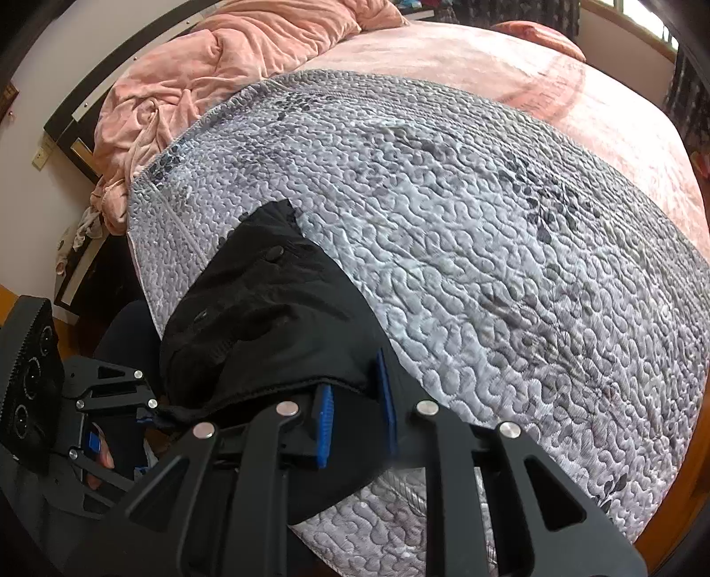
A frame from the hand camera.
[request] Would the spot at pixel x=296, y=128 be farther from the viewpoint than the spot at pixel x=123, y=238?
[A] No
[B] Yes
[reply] [A]
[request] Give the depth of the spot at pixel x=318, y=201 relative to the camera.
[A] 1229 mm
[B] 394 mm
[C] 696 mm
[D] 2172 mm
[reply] [B]
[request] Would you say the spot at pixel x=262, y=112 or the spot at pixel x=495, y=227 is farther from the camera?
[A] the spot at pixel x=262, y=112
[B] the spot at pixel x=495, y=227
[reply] [A]
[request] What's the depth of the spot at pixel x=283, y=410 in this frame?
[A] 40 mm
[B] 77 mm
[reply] [B]
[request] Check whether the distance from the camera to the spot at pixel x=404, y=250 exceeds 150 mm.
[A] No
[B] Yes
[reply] [B]
